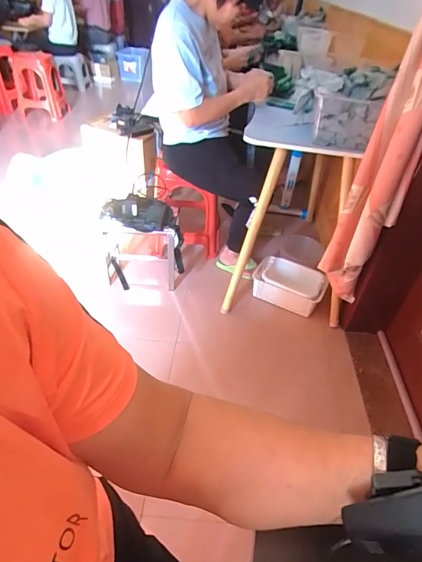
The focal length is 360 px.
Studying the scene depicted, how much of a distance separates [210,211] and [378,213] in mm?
813

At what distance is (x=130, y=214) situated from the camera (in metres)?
1.412

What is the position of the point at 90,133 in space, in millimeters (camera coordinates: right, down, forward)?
(-582, -713, 1792)

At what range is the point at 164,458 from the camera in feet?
0.960

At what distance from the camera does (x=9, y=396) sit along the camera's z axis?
0.193 m

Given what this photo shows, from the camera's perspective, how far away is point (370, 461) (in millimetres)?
253

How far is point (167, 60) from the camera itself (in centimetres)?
120.5

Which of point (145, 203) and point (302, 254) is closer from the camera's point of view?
point (145, 203)

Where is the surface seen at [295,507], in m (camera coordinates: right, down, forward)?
(0.065, 0.174, 0.262)

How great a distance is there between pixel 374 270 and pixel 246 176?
0.609 m

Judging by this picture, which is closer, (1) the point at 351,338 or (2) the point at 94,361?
(2) the point at 94,361

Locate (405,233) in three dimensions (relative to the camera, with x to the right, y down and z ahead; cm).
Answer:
(64.2, -15.8, 114.7)

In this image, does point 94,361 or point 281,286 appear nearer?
point 94,361

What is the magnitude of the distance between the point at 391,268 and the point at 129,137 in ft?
4.073

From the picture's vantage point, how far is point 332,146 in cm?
113.6

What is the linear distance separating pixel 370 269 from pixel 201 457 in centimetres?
116.2

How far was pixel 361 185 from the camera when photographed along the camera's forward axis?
1.136 m

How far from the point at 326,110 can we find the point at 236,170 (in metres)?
0.446

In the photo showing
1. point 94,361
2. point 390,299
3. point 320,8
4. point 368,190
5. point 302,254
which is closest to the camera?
point 94,361

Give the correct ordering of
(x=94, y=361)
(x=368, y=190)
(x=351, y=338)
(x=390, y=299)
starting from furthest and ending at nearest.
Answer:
(x=351, y=338)
(x=390, y=299)
(x=368, y=190)
(x=94, y=361)

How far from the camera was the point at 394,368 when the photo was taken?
1502mm

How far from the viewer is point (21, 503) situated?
0.199 metres

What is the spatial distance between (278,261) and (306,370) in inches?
20.54
